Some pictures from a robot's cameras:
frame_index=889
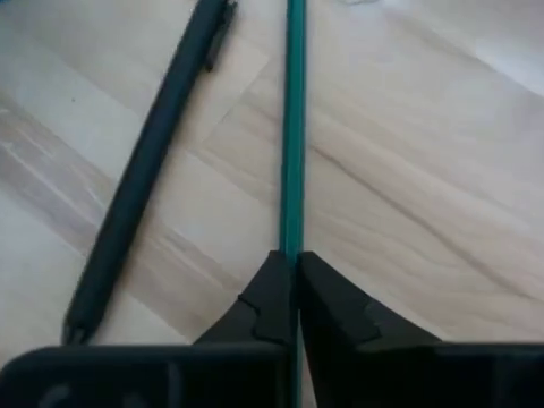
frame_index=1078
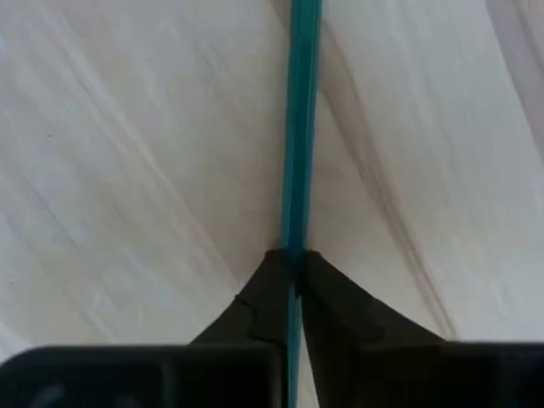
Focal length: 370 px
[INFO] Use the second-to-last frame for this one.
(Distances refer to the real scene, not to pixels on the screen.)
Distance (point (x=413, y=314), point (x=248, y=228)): 52 mm
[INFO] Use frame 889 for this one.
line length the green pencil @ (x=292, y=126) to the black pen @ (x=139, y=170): 45 mm
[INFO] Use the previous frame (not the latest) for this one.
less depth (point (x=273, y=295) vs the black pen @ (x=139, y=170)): Point (x=273, y=295)
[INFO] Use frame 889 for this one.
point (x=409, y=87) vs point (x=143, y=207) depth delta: 20 mm
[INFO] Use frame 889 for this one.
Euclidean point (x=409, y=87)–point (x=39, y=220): 118 mm
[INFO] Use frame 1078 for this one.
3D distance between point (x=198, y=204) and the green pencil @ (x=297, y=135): 30 mm
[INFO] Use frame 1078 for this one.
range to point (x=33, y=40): 81 mm
